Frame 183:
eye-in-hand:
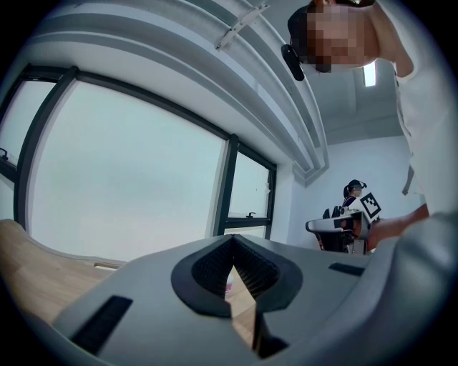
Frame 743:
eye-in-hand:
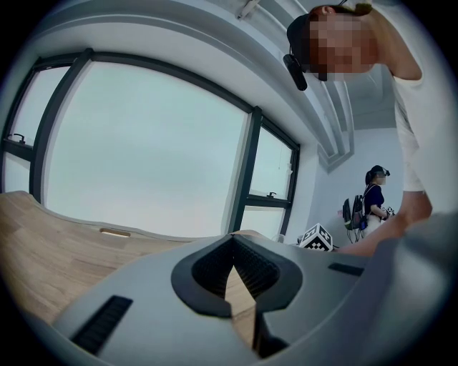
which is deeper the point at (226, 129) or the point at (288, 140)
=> the point at (288, 140)
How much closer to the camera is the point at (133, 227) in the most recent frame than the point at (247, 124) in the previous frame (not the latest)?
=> 35.1 cm
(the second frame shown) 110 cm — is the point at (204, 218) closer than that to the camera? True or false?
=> true
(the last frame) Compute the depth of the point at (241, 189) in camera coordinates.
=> 88.2 cm
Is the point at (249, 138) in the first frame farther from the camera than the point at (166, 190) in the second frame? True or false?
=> true
